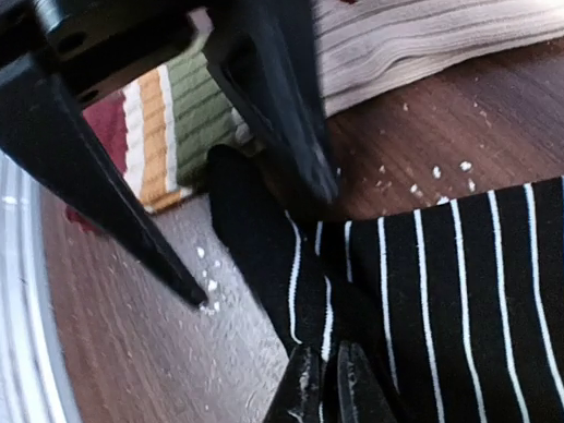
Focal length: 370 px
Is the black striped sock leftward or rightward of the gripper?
right
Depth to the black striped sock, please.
0.088 m
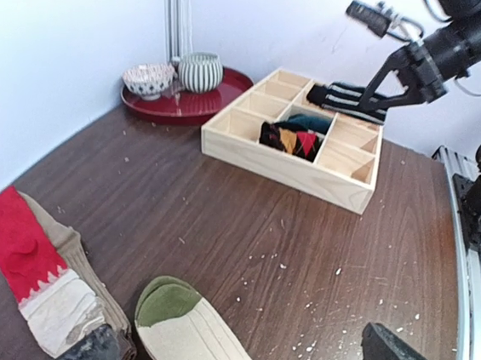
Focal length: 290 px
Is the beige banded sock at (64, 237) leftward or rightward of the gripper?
left
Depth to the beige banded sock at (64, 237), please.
0.294 m
